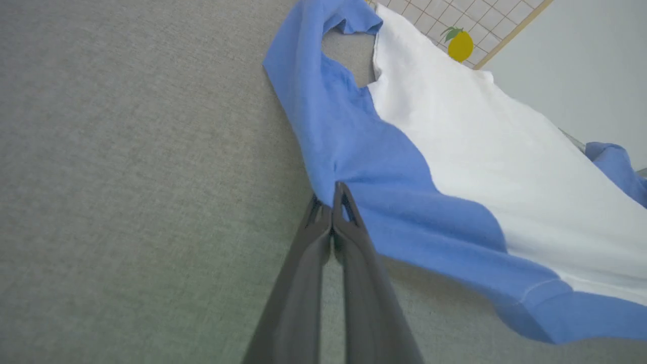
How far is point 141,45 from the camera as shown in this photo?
163 mm

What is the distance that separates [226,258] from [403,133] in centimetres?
15.1

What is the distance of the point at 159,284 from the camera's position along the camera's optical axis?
4.52 inches

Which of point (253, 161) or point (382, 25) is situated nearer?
point (253, 161)

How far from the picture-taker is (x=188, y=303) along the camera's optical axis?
11.6cm

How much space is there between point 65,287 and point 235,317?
75 mm

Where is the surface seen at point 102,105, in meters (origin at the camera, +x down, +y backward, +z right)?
(-0.039, -0.138, -0.127)

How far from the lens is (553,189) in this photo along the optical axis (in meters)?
0.25

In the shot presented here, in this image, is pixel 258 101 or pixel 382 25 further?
pixel 382 25

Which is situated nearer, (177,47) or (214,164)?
(214,164)

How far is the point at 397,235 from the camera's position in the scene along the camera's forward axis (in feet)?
0.49

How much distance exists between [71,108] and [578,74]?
1.41 meters

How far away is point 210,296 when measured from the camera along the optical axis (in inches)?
4.71

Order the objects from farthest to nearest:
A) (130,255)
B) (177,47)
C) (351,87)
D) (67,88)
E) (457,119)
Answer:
(457,119), (351,87), (177,47), (67,88), (130,255)

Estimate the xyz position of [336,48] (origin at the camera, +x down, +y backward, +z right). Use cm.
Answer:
(-11.9, -23.5, 1.3)

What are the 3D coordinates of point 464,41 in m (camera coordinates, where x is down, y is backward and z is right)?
(-0.406, -0.749, 0.437)

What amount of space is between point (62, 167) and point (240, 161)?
0.286 feet

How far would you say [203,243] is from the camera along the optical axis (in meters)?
0.13

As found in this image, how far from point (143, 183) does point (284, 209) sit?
0.08 m

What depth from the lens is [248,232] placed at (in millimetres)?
136

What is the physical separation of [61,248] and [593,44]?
136.9 centimetres

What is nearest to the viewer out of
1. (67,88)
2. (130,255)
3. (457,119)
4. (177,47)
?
(130,255)

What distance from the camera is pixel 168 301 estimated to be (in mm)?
114
